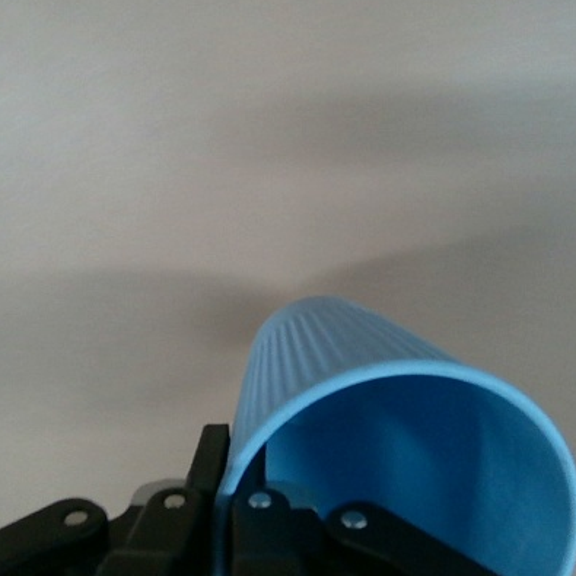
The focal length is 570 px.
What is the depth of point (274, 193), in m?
0.271
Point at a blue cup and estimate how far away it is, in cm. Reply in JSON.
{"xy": [360, 413], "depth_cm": 23.9}
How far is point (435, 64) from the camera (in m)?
0.260
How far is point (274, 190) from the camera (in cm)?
27.1
